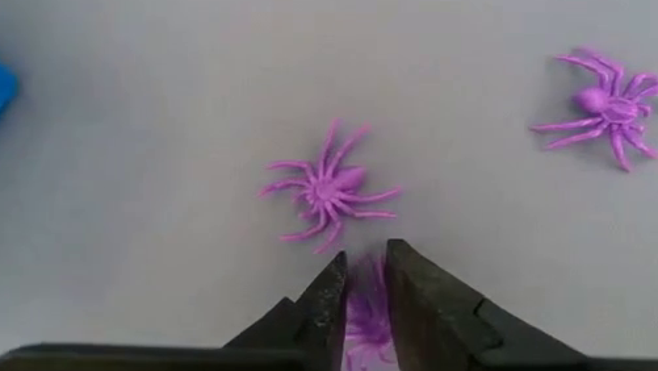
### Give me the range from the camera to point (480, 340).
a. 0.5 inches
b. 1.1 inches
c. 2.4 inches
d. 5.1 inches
c

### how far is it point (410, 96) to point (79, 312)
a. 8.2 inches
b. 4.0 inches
b

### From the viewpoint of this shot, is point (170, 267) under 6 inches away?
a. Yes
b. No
a

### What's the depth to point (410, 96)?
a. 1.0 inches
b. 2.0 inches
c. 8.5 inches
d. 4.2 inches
d

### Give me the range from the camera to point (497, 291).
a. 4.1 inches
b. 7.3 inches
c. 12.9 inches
a

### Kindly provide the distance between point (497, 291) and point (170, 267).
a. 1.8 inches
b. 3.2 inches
b

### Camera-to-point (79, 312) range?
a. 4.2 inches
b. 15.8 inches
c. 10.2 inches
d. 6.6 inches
a

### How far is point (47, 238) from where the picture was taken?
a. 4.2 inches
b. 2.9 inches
a

